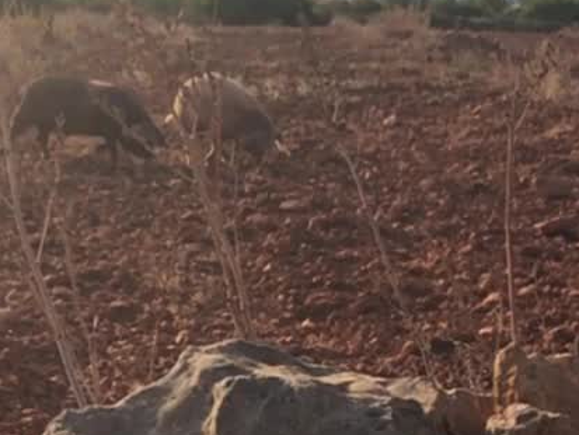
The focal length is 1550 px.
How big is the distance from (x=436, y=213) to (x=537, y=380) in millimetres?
5052

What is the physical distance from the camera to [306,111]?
40.3 feet

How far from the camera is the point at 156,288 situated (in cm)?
669

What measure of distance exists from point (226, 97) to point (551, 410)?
755 centimetres

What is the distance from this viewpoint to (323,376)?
3106mm

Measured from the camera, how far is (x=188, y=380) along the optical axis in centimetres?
319

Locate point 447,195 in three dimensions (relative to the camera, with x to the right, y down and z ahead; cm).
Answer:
(85, -11, 852)

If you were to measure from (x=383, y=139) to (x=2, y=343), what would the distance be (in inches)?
206

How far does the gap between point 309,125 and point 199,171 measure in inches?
307

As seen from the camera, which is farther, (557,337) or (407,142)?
(407,142)

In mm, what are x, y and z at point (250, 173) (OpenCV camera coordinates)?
(-245, -272, 9629)

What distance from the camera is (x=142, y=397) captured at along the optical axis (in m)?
3.23

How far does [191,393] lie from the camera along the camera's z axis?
3148 millimetres

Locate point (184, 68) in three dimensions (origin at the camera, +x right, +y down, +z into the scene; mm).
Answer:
(-412, -582, 6084)

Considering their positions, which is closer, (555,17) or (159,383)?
(159,383)

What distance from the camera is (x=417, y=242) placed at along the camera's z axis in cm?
746

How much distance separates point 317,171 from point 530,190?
4.93 ft

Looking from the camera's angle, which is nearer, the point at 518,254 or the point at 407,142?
the point at 518,254

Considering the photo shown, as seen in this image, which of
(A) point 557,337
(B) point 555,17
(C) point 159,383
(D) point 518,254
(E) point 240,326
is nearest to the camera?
(C) point 159,383

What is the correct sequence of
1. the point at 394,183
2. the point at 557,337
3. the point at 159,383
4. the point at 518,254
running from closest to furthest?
the point at 159,383
the point at 557,337
the point at 518,254
the point at 394,183

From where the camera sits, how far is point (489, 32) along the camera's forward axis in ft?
73.8

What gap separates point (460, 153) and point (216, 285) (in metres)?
3.45

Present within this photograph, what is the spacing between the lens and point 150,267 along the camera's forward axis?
7093 millimetres
